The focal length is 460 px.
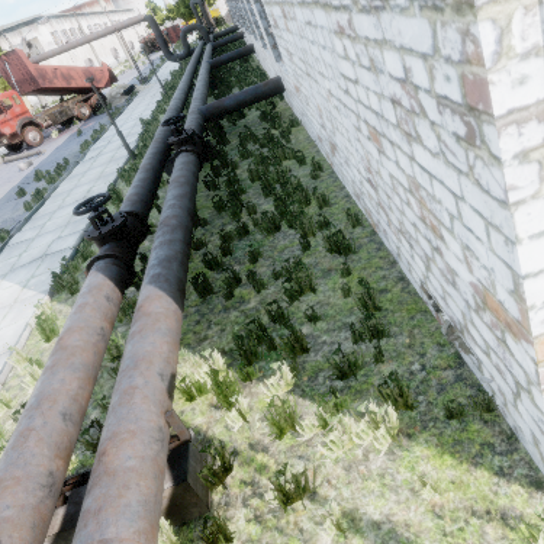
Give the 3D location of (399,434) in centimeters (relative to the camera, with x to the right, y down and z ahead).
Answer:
(117, 142, 437)

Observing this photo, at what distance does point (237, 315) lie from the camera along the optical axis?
7178 millimetres

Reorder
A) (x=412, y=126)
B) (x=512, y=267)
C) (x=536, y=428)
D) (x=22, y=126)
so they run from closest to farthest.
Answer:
1. (x=512, y=267)
2. (x=412, y=126)
3. (x=536, y=428)
4. (x=22, y=126)

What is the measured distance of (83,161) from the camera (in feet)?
69.3

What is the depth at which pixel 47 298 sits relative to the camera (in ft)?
33.0

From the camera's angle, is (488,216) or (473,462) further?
(473,462)

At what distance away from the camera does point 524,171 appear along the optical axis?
2183 mm

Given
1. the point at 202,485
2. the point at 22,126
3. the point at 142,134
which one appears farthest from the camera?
the point at 22,126

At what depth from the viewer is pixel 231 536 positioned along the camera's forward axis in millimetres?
4579

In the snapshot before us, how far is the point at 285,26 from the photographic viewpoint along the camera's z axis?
8.18 m

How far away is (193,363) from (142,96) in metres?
32.2

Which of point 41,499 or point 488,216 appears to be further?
point 41,499

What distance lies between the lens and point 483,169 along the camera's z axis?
2386mm

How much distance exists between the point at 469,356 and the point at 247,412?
8.23ft

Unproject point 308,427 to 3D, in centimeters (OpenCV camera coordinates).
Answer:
(40, 156, 513)

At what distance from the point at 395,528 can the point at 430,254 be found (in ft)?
7.60

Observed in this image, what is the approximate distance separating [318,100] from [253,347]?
176 inches

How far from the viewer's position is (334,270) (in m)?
7.11

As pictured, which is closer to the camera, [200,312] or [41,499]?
[41,499]

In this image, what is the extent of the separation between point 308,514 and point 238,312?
10.8 feet

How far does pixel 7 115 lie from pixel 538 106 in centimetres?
3345

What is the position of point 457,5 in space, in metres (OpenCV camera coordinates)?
(0.84, -1.20, 1.88)

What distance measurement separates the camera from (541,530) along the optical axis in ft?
10.9
